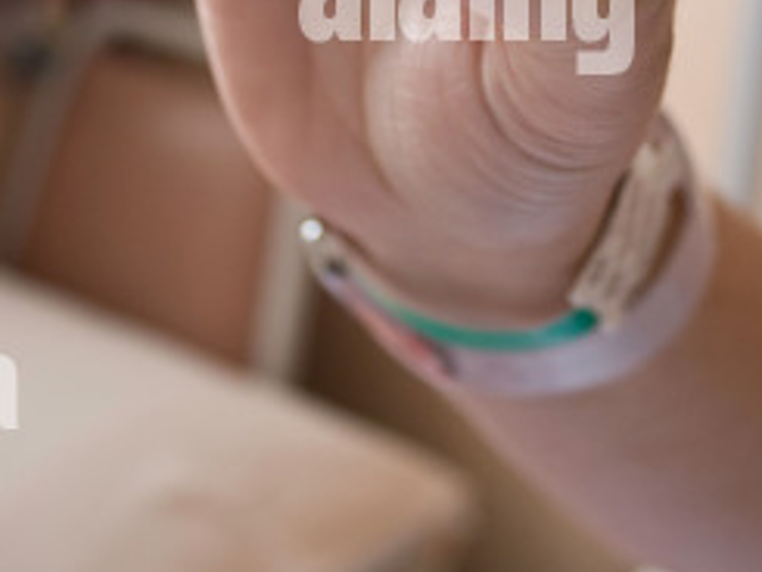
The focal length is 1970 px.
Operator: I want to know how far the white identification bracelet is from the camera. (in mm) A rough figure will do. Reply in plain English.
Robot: Roughly 330 mm from the viewpoint.
